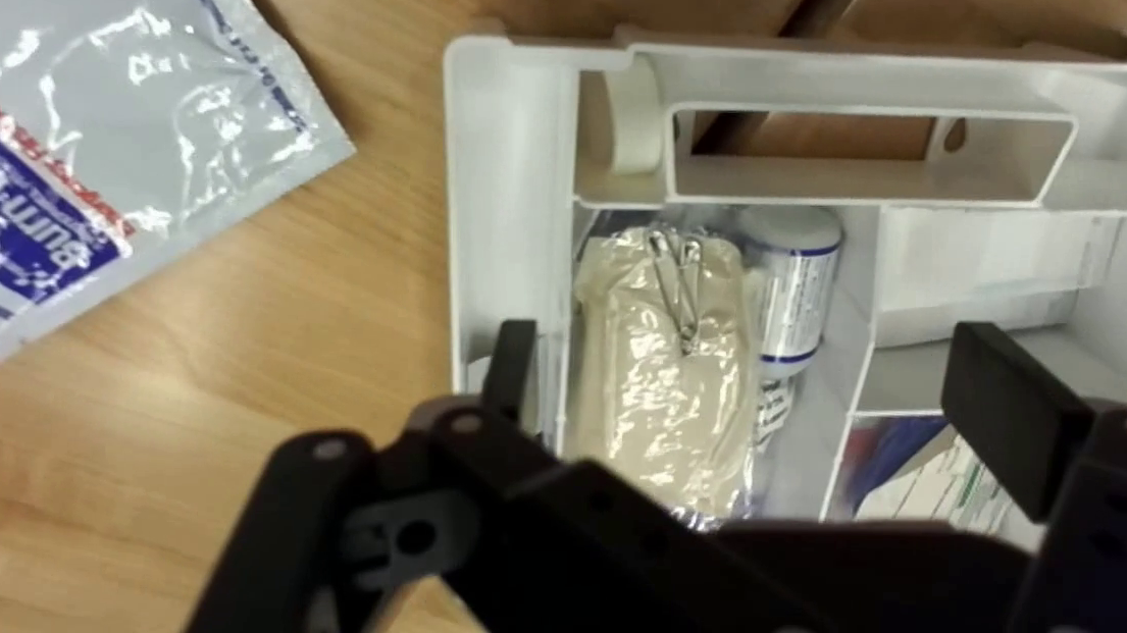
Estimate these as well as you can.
Need to know how long the thick off-white roll @ x=633, y=118 is before moving on. About 3.0 cm
Looking at the picture, what's the actual width of the thick off-white roll @ x=633, y=118? About 1.4 cm
Work out which of the white plastic case @ x=852, y=181 and the thick off-white roll @ x=633, y=118 is closer to the camera. The thick off-white roll
Please determine how far apart the white plastic case @ x=852, y=181 and the small blue-banded white bottle @ x=798, y=292 are. About 3.7 cm
For the log: distance between the thick off-white roll @ x=633, y=118 and the crinkled silver packet @ x=157, y=165? About 14.0 cm
